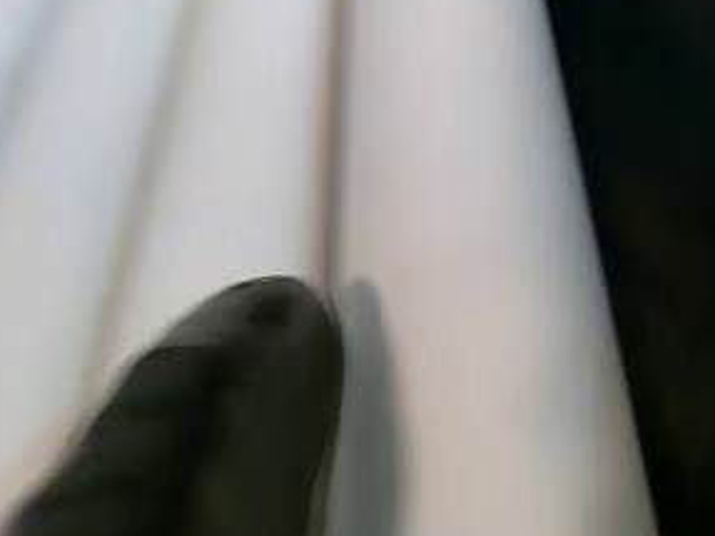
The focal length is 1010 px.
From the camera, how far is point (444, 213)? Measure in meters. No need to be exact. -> 0.13
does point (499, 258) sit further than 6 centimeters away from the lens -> yes
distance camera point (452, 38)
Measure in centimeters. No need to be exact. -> 15
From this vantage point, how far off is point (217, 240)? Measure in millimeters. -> 148
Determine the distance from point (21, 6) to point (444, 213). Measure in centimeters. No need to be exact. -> 10
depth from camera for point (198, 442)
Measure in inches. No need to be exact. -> 3
